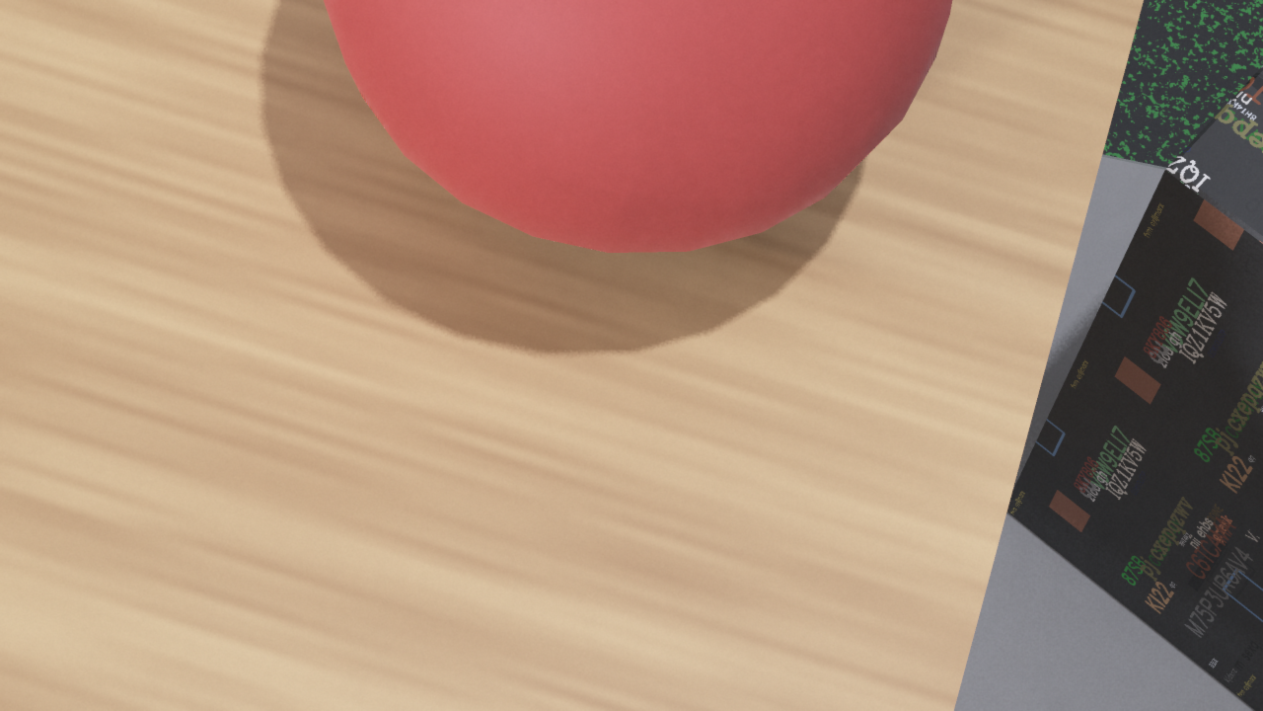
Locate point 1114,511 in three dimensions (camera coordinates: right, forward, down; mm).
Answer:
(108, 693, 35)

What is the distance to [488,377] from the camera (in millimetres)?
315

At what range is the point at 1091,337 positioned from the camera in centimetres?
64.9

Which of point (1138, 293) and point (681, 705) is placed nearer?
point (681, 705)

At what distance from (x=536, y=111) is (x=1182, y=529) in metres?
0.421

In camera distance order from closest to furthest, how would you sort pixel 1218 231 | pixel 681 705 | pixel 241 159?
pixel 681 705
pixel 241 159
pixel 1218 231

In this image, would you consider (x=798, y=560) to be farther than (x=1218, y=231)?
No

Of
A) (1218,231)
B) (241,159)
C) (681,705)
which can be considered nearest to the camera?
(681,705)

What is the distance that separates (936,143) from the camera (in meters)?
0.332

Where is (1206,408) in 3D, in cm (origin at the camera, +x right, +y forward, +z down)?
(11.9, 63.7, 1.1)

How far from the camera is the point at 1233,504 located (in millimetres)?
655

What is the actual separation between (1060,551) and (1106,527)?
25 millimetres

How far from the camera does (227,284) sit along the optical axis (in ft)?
1.040

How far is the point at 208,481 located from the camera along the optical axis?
30.7 centimetres

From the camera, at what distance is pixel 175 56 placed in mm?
329

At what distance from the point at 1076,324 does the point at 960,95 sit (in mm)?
426

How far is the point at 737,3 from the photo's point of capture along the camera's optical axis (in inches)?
10.93

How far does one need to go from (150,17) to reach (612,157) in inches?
2.76

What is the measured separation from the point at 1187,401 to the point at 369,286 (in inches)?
13.88

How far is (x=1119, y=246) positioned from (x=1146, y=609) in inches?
3.94

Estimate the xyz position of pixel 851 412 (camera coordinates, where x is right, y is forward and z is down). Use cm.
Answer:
(2.3, 31.7, 0.6)

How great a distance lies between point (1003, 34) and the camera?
34.0cm
